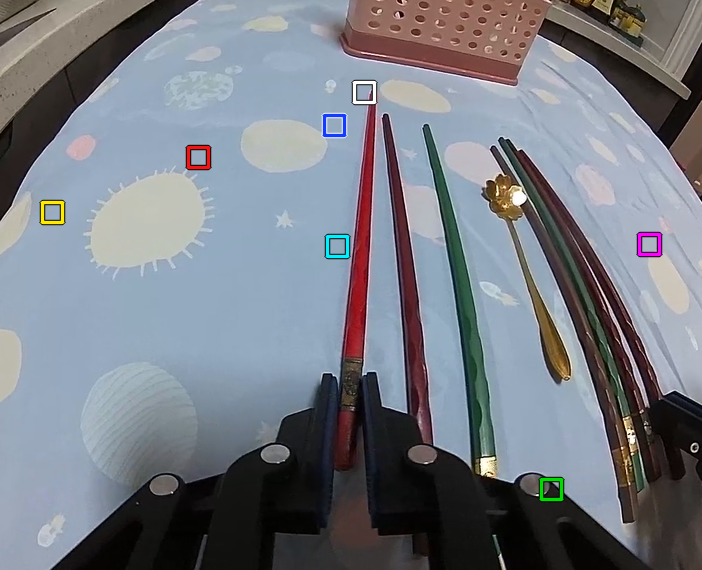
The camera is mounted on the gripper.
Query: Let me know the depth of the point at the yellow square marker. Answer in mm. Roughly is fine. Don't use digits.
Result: one hundred forty-six millimetres
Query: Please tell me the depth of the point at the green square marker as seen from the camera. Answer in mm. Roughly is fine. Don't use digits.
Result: sixty-three millimetres
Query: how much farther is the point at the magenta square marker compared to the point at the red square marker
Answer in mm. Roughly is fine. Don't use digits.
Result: thirty-one millimetres
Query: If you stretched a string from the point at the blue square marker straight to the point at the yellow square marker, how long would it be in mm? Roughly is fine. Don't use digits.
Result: one hundred seventy-six millimetres
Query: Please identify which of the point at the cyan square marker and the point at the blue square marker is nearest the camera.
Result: the point at the cyan square marker
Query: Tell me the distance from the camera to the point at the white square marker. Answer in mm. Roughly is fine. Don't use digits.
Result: two hundred forty millimetres
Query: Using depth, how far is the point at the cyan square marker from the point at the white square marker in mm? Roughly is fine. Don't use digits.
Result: one hundred forty-eight millimetres
